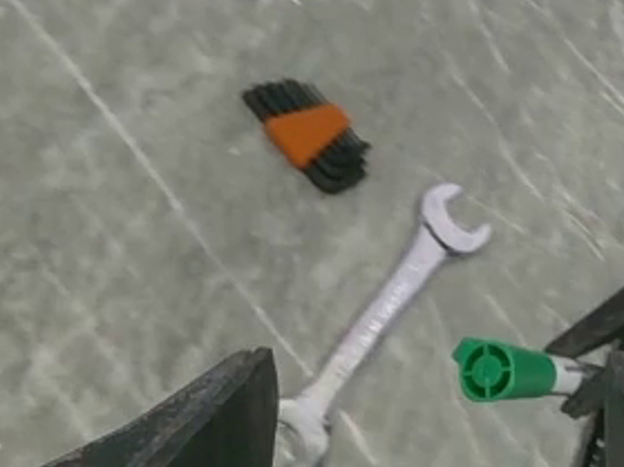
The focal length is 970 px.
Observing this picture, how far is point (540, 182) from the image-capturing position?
0.625 metres

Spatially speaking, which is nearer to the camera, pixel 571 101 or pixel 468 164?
pixel 468 164

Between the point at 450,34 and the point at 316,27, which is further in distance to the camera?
the point at 450,34

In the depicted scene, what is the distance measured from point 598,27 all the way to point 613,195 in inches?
6.35

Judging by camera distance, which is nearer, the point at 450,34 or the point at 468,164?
the point at 468,164

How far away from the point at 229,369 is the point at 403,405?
1.260 feet

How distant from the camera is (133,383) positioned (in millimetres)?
457

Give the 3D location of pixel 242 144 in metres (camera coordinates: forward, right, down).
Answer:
(0.547, -0.035, -0.049)

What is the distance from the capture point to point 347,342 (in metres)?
0.505

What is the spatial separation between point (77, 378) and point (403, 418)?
0.161 metres

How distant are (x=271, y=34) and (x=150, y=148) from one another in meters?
0.120

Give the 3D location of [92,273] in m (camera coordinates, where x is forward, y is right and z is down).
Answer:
(0.476, -0.100, 0.019)

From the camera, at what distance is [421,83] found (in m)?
0.627

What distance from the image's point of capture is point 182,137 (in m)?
0.534

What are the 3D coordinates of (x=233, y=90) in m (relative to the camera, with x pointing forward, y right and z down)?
(0.563, -0.041, -0.080)

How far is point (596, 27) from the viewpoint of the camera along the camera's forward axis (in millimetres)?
736

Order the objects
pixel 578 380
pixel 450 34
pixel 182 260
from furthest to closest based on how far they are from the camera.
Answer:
pixel 450 34
pixel 182 260
pixel 578 380

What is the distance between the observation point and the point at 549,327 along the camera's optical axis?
567 mm

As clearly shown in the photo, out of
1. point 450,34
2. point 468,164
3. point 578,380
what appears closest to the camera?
point 578,380

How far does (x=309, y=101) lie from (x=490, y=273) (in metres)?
0.146

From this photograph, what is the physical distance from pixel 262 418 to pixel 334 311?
1.242 feet

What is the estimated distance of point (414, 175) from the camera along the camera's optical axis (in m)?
0.585

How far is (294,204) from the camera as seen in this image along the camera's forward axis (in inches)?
21.29
